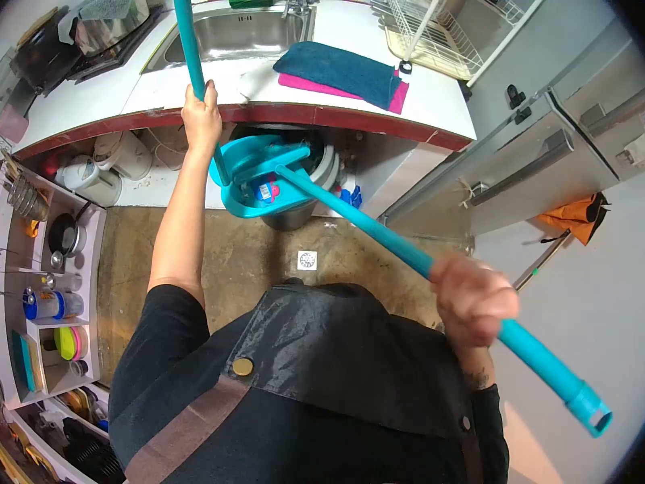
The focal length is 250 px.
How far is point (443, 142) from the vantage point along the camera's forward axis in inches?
20.98

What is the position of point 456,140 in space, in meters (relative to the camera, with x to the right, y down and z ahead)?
(0.334, -0.248, 0.516)

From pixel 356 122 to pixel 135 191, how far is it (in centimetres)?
134.2

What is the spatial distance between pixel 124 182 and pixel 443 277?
1665 millimetres

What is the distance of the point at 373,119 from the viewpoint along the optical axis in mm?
484

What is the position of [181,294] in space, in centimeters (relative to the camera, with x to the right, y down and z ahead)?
(-17.0, 6.4, 26.2)

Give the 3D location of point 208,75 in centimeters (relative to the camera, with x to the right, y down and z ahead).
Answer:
(-25.3, -38.2, 42.9)

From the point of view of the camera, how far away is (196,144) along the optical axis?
30.4 centimetres

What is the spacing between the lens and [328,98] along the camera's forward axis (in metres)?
0.45

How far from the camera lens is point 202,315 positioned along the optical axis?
10.06 inches

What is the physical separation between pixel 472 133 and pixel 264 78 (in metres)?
0.50

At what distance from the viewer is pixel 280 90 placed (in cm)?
43.7

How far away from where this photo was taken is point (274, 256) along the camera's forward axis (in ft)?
4.15

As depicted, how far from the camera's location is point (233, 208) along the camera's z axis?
1.810ft

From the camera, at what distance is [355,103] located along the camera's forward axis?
17.90 inches
